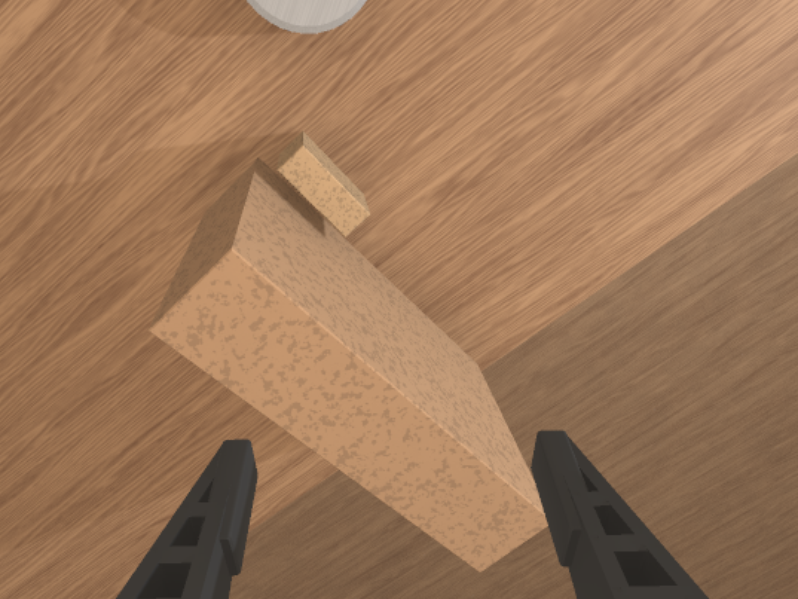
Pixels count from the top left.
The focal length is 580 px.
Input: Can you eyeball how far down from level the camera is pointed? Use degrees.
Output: 61°.
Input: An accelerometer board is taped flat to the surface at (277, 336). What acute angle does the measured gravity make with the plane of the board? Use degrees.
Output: 90°.
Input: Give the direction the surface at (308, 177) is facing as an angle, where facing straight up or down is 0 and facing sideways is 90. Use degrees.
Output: 0°.
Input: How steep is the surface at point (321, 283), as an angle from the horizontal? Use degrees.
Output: 90°.
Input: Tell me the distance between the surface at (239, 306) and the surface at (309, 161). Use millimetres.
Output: 131 mm.
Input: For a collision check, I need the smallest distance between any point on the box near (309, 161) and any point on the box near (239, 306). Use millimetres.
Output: 11 mm.
